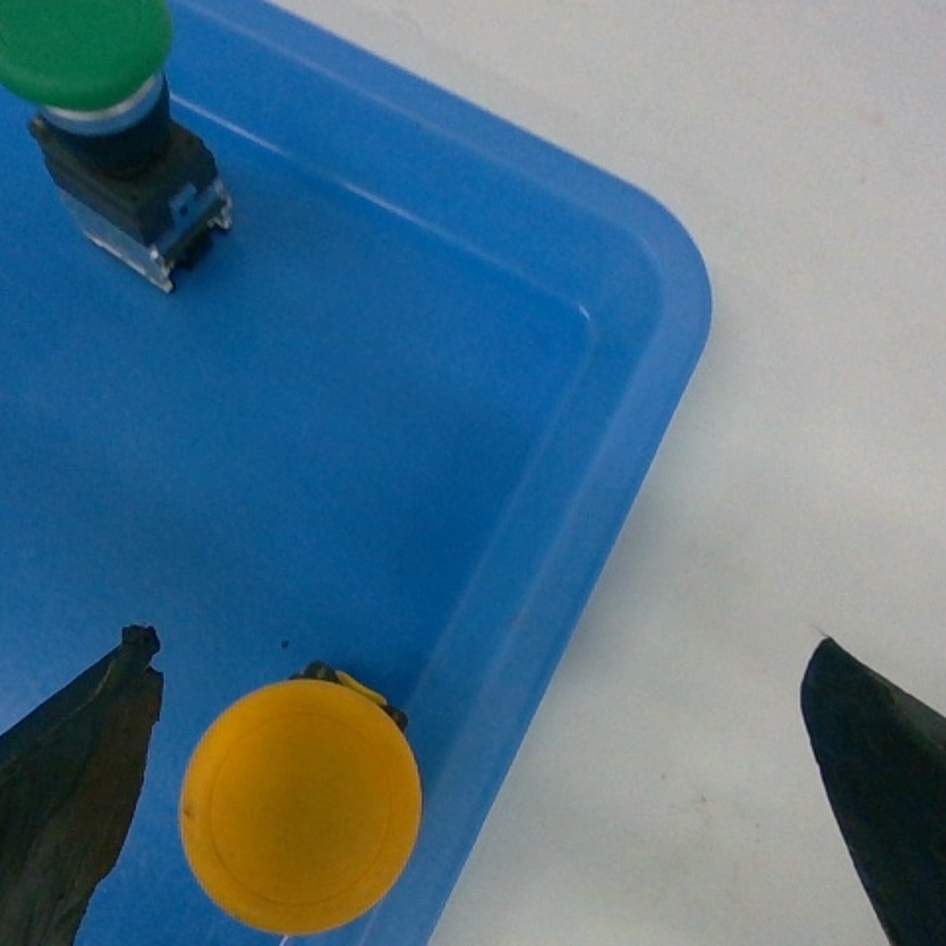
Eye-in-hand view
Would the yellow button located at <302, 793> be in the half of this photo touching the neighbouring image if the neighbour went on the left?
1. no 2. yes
2
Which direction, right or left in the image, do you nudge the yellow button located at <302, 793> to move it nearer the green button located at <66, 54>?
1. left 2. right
1
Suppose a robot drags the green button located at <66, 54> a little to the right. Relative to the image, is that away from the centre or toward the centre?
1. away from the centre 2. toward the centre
2
